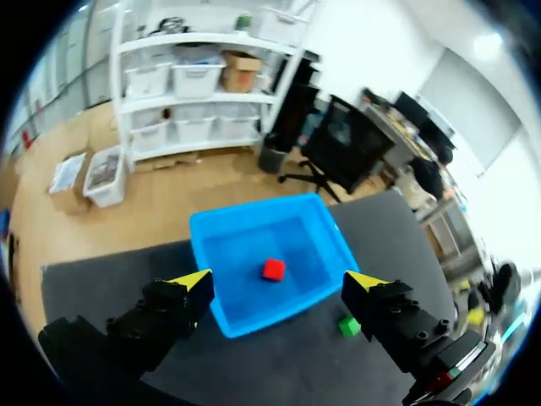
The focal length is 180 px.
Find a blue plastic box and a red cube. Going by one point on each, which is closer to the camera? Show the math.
Blue plastic box: pixel (293, 230), depth ~ 34.9 cm
Red cube: pixel (275, 268), depth ~ 26.2 cm
Comparison: 26.2 < 34.9
Closer: red cube
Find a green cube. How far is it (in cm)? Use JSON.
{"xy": [350, 327], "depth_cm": 24.2}
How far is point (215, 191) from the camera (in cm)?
119.7
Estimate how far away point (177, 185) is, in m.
1.11
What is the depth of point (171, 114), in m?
0.86
